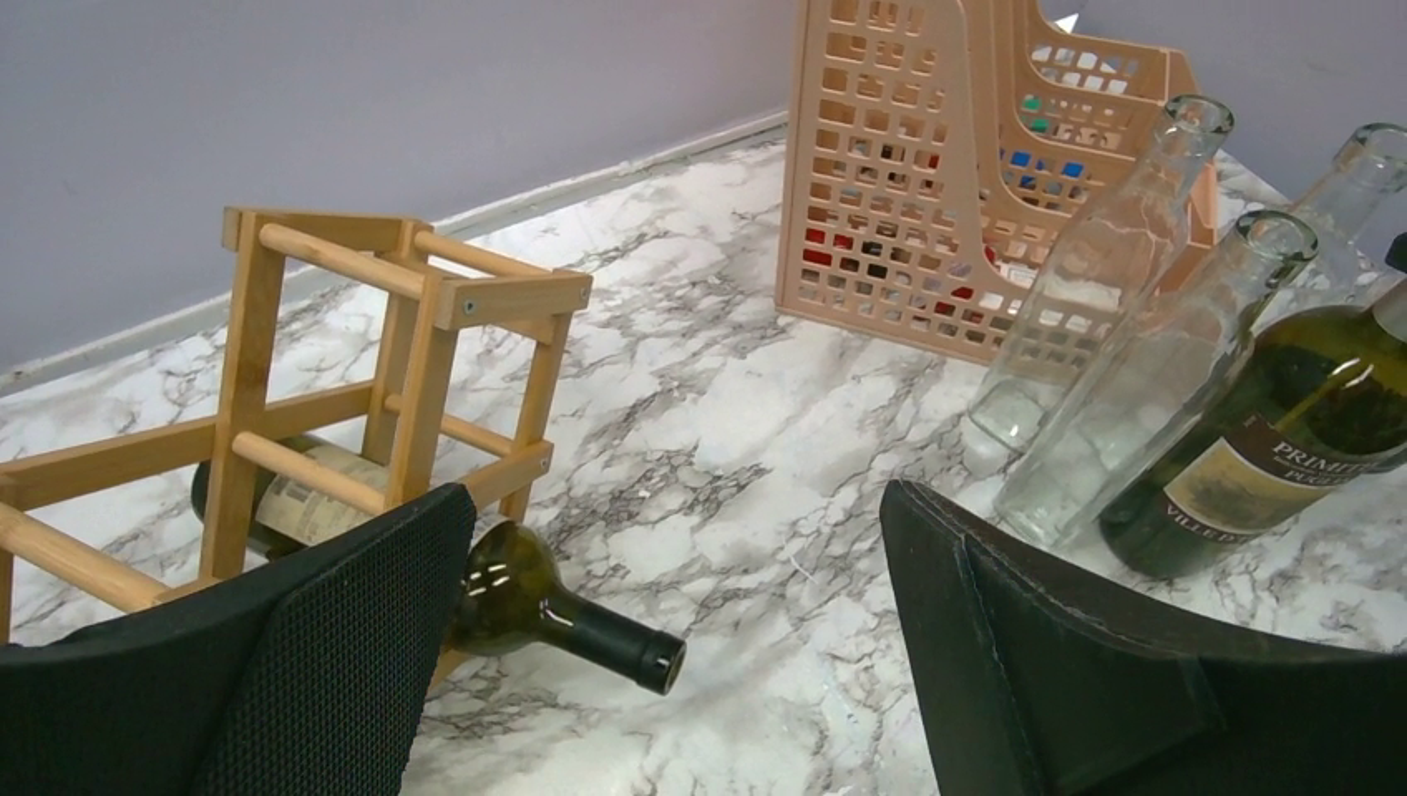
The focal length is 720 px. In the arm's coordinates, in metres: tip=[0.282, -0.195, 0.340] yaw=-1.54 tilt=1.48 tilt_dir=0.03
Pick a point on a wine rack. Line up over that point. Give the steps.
Wine rack: pixel (402, 427)
Where the gripper would land: (704, 758)
Error right in the picture ≈ -0.129 m
Error up in the picture ≈ 0.103 m
Picture right, in the arm's axes = (cos(yaw), sin(yaw)) = (cos(-1.54), sin(-1.54)) = (0.031, -1.000)
Picture up, in the arm's axes = (-sin(yaw), cos(yaw)) = (1.000, 0.031)
Move = error right · picture right + error up · picture up = -0.129 · (0.031, -1.000) + 0.103 · (1.000, 0.031) = (0.099, 0.132) m
Goal = tip + move = (0.282, -0.195) + (0.099, 0.132) = (0.381, -0.063) m
Distance to move = √(0.099² + 0.132²) = 0.165 m
Lined up already (within 0.02 m)? 0.165 ≥ 0.02, so no
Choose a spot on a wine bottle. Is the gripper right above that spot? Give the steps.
Wine bottle: pixel (1301, 427)
Where the gripper would land: (704, 758)
Error right in the picture ≈ 0.275 m
Error up in the picture ≈ 0.105 m
Picture right, in the arm's axes = (cos(yaw), sin(yaw)) = (cos(-1.54), sin(-1.54)) = (0.031, -1.000)
Picture up, in the arm's axes = (-sin(yaw), cos(yaw)) = (1.000, 0.031)
Move = error right · picture right + error up · picture up = 0.275 · (0.031, -1.000) + 0.105 · (1.000, 0.031) = (0.114, -0.272) m
Goal = tip + move = (0.282, -0.195) + (0.114, -0.272) = (0.396, -0.467) m
Distance to move = √(0.114² + (-0.272)²) = 0.295 m
Lined up (within 0.02 m)? 0.295 ≥ 0.02, so no
